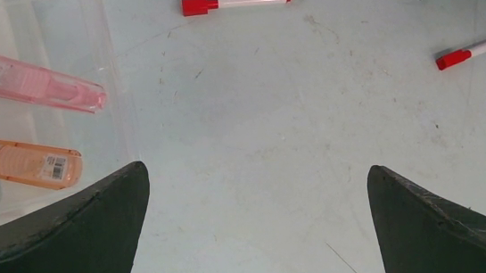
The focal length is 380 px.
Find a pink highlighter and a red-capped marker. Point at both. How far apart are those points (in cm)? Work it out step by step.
Pink highlighter: at (14, 80), depth ~ 24.8 cm
Red-capped marker: at (458, 56), depth ~ 37.6 cm
Offset in the image plane ~ 35.9 cm
Depth offset = 37.6 - 24.8 = 12.8 cm
Total distance = sqrt(offset in the image plane**2 + depth offset**2) = sqrt(35.9**2 + 12.8**2) = 38.1 cm
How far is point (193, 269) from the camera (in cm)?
32.4
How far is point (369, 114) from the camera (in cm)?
36.8
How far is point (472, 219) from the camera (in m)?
0.089
